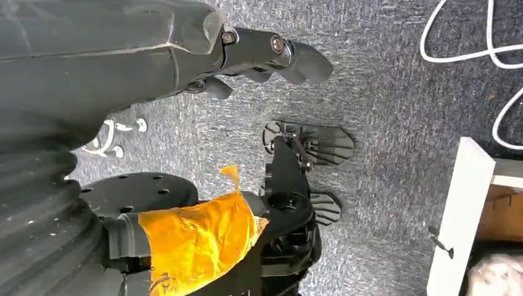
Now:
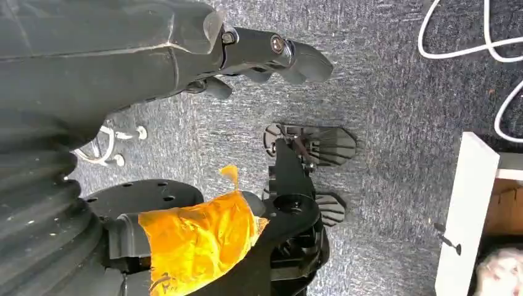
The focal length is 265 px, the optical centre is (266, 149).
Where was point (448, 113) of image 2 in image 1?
[447, 117]
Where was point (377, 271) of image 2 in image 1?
[370, 271]
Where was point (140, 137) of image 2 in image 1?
[140, 130]
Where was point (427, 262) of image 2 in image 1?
[419, 264]
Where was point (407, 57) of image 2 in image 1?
[409, 59]
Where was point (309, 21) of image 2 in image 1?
[312, 19]
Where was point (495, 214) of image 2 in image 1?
[489, 220]
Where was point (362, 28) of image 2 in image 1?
[365, 28]
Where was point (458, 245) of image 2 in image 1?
[451, 249]
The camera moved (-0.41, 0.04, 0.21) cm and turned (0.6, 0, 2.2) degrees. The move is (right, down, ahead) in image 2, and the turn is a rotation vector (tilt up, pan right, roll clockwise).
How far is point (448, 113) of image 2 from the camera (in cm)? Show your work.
Same point in image 1: (447, 117)
Lens distortion: small
Without the rotation = (447, 117) rotated by (-0.6, 0, -2.2) degrees = (445, 113)
Disparity in x = 445 − 448 = -3 px, too small to triangulate
Depth ≈ 54.6 cm
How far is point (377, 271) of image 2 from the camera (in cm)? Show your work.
Same point in image 1: (370, 271)
Lens distortion: small
Without the rotation = (370, 271) rotated by (-0.6, 0, -2.2) degrees = (375, 270)
Disparity in x = 375 − 377 = -2 px, too small to triangulate
Depth ≈ 72.9 cm
